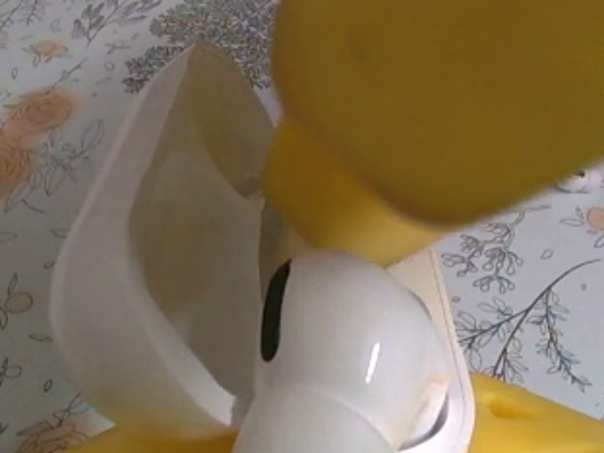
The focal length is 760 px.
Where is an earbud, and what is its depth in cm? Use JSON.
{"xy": [351, 376], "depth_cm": 5.5}
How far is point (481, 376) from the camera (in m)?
0.082
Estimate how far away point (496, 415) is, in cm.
7.6
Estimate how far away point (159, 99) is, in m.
0.085
